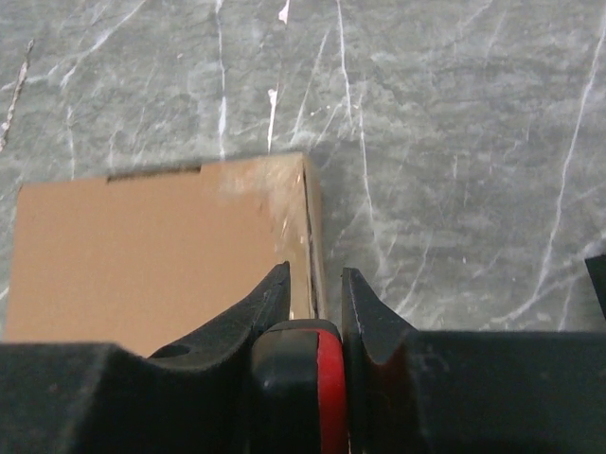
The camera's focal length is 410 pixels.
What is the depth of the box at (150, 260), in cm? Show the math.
Physical size ≈ 18.6 cm
Edges: (11, 274), (320, 245)
Size in pixels = √((320 − 11)² + (274 − 245)²) = 310 px
Distance = focal length × physical size / size in pixels = 410 × 18.6 / 310 = 24.6 cm
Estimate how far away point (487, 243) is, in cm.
28.3
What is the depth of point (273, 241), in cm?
22.7
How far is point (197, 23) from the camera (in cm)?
34.1
